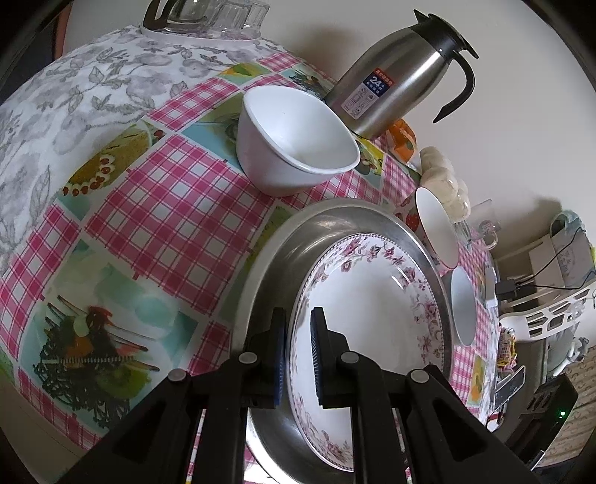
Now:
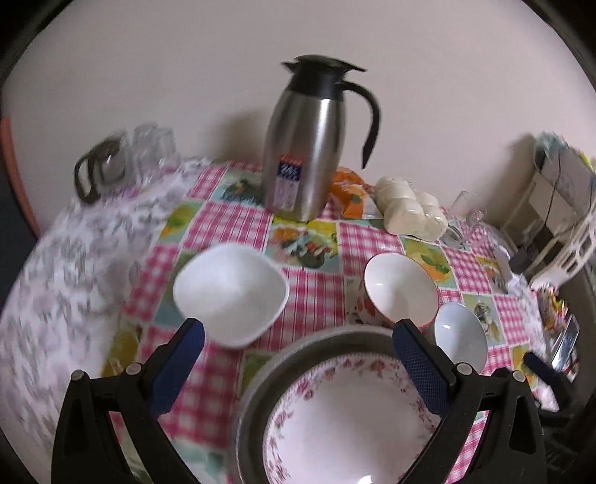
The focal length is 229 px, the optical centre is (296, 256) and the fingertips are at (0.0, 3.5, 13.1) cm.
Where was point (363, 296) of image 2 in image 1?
[407, 212]
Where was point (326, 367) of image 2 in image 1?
[375, 243]
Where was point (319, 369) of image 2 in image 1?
[370, 239]
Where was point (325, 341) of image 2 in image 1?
[380, 218]
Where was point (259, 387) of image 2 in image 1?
[307, 221]
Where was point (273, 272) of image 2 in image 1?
[348, 140]
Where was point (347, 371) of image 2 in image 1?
[384, 263]
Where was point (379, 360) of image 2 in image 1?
[412, 270]
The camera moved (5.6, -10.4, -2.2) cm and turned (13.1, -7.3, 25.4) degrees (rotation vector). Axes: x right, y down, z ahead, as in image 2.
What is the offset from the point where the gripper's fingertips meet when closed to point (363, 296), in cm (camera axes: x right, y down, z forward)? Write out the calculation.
Same point in image 1: (407, 212)
Lens distortion: too large to triangulate
Depth ≈ 25.4 cm
Right of the camera ≈ 7.7 cm
Down from the camera ≈ 4.6 cm
Offset = (right, down, depth) - fingertips = (7.7, 4.6, 25.4) - (0.0, 3.5, 13.1) = (7.7, 1.1, 12.3) cm
Between the fingers? no
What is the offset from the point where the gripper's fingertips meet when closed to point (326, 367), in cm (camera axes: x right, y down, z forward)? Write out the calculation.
Same point in image 1: (375, 243)
Lens distortion: too large to triangulate
Depth ≈ 18.9 cm
Right of the camera ≈ 2.7 cm
Down from the camera ≈ 10.1 cm
Offset = (right, down, depth) - fingertips = (2.7, 10.1, 18.9) - (0.0, 3.5, 13.1) = (2.7, 6.6, 5.8) cm
Between the fingers? no
